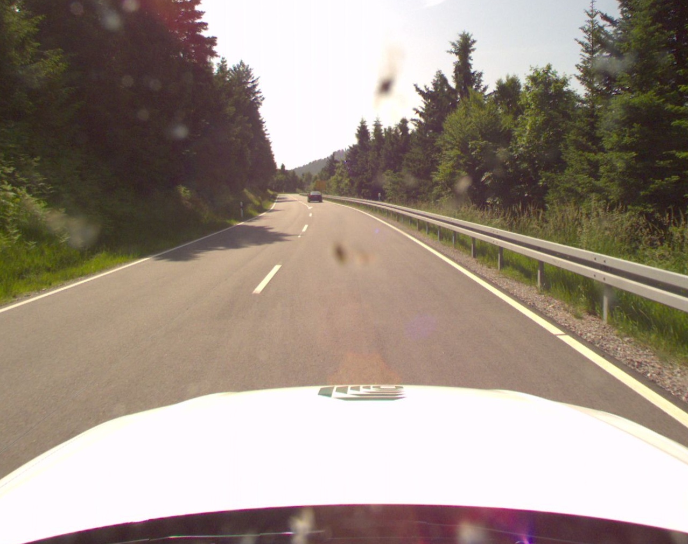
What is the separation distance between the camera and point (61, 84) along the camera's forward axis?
19.8 meters

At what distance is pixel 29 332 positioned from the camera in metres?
6.46

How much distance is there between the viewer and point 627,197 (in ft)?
49.5

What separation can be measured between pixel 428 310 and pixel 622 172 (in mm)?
11604

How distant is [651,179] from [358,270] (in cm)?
1101

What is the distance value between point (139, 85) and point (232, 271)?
16596 millimetres

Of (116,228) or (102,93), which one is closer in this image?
(116,228)

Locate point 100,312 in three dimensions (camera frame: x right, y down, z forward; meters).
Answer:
(-3.30, 0.50, 7.37)

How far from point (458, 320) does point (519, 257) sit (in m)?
4.22

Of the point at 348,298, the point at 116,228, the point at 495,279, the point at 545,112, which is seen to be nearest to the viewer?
the point at 348,298

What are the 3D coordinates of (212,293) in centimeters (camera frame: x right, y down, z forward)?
(-199, 30, 816)

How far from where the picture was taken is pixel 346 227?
22145mm

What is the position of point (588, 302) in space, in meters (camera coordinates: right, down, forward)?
(3.03, 0.35, 6.55)

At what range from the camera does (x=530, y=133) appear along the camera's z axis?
1030 inches

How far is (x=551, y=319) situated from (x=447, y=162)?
27.3 meters

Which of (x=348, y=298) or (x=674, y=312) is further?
(x=348, y=298)

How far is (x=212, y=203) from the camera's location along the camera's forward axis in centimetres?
3594

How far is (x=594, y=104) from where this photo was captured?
19.8 m

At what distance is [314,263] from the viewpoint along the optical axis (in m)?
11.2

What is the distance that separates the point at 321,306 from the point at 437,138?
117 ft

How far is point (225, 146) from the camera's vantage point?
126ft

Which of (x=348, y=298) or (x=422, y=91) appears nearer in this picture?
(x=348, y=298)

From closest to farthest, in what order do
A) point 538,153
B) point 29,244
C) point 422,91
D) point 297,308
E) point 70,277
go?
point 297,308, point 70,277, point 29,244, point 538,153, point 422,91
